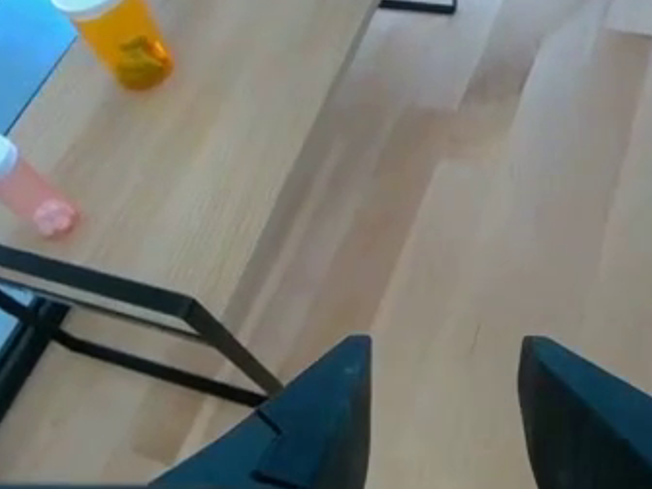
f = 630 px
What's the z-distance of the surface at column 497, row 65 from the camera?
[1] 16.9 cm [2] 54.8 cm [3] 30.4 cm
[2] 54.8 cm
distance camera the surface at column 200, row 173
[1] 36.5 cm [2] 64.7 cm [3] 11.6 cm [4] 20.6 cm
[1] 36.5 cm
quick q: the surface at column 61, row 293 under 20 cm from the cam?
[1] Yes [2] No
[2] No
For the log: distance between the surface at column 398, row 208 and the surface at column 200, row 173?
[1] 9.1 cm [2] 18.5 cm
[2] 18.5 cm
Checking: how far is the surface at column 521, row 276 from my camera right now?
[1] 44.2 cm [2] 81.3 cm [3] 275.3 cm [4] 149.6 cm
[1] 44.2 cm
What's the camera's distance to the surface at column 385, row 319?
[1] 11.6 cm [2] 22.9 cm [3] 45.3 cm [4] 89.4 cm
[3] 45.3 cm
